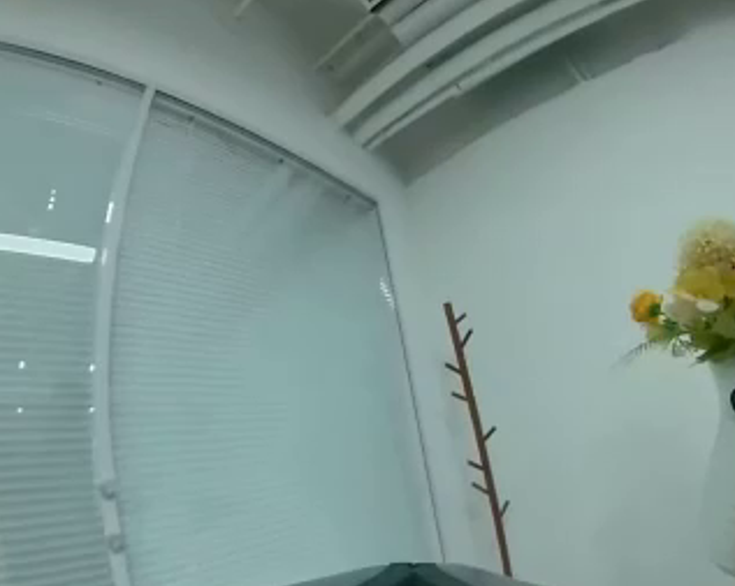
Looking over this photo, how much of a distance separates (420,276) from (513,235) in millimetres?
471

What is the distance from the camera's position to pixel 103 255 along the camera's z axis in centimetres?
72.6

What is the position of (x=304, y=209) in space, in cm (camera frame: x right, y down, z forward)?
(-23.0, -31.2, 133.6)

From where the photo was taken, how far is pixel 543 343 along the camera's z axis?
1230 mm

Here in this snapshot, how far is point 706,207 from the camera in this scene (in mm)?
987

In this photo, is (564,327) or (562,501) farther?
(564,327)

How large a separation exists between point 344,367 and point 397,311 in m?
0.430

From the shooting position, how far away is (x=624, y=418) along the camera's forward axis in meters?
0.958

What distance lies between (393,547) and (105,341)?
986 mm

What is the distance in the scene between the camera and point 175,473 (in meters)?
0.621

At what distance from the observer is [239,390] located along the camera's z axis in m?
0.829

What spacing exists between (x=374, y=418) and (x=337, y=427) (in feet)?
0.580

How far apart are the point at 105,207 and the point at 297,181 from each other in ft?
2.381

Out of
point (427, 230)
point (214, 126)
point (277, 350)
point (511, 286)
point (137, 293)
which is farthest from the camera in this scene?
point (427, 230)

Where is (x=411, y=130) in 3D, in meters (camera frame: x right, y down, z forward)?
(0.241, -0.962, 2.075)

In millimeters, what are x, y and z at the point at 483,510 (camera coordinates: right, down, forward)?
(456, 840, 1137)

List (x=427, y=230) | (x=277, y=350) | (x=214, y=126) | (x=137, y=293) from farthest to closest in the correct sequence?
(x=427, y=230), (x=214, y=126), (x=277, y=350), (x=137, y=293)

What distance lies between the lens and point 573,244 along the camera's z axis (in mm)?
1279

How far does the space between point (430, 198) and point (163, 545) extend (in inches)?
69.83

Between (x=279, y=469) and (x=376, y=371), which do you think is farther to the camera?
(x=376, y=371)

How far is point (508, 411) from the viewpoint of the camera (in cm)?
122.3

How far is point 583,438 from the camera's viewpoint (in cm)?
101.9

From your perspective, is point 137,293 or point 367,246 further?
point 367,246
